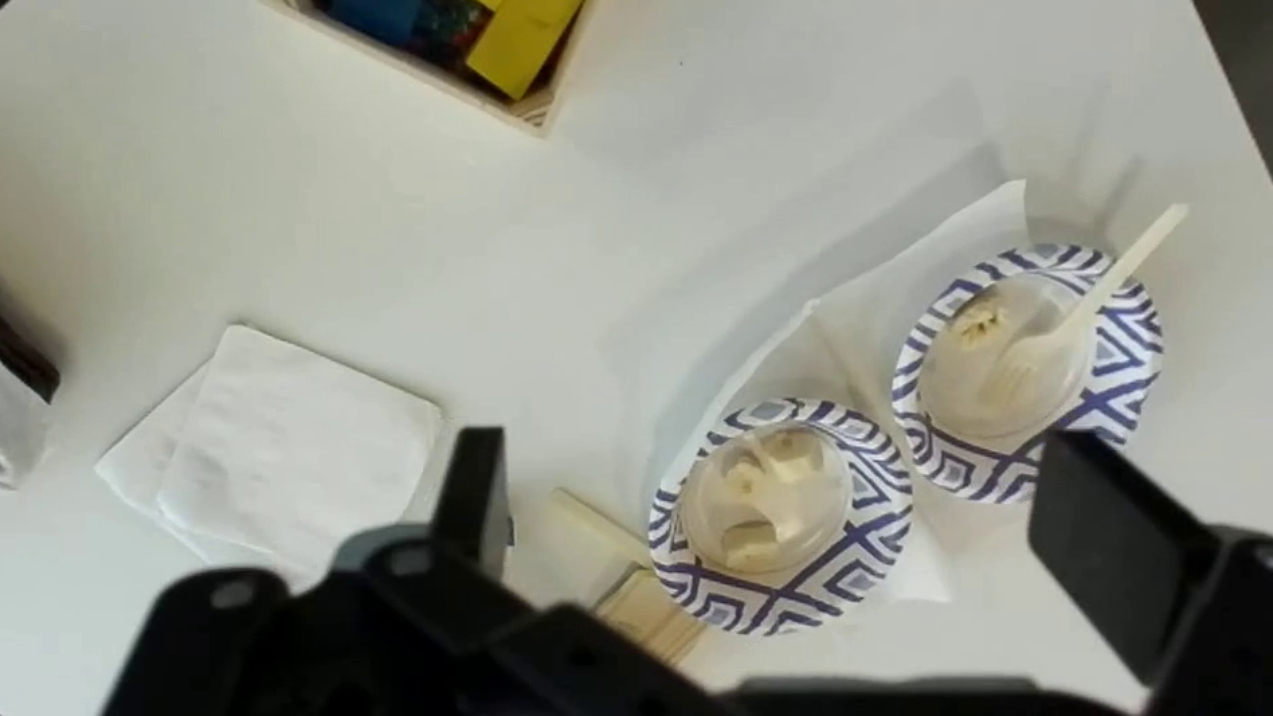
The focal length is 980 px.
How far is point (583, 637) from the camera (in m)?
0.093
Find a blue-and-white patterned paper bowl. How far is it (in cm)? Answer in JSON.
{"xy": [786, 601], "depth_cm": 60.1}
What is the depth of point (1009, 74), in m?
0.506
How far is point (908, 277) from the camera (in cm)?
53.7
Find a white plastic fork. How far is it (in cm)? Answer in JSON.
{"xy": [1025, 355], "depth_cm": 56.2}
